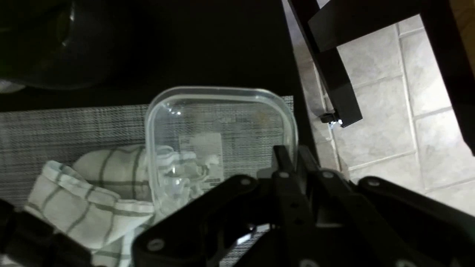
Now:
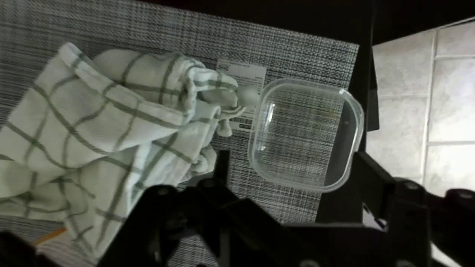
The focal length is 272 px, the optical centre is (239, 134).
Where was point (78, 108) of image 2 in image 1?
[68, 216]
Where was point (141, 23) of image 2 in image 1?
[106, 124]
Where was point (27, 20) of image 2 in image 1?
[11, 144]
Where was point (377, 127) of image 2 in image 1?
[360, 117]
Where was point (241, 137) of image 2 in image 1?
hidden
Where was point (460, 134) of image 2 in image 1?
[442, 101]
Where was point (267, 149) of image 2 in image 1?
hidden
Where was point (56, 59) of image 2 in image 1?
[41, 177]
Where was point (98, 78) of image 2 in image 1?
[79, 186]
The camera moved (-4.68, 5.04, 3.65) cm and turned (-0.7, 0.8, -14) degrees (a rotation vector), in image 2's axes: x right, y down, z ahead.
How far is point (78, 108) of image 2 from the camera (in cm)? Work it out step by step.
Same point in image 1: (68, 216)
Lens distortion: small
Without the rotation = (68, 216) rotated by (0.7, -0.8, 14) degrees = (49, 169)
Parallax in y = 169 - 108 = 61 px
Pixels from centre = 169 - 134 = 35 px
Depth = (focal length * move down - pixels from centre * move ahead) / parallax = (272 * 5.04 - 35 * 3.65) / 61 = (1370.88 - 127.75) / 61 = 1243.13 / 61 = 20.4 cm
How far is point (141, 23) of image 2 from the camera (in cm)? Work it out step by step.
Same point in image 1: (106, 124)
Lens distortion: small
Without the rotation = (106, 124) rotated by (0.7, -0.8, 14) degrees = (108, 88)
Parallax in y = 88 - 23 = 65 px
Pixels from centre = 88 - 134 = -46 px
Depth = (focal length * move down - pixels from centre * move ahead) / parallax = (272 * 5.04 - (-46) * 3.65) / 65 = (1370.88 - (-167.9)) / 65 = 1538.78 / 65 = 23.7 cm
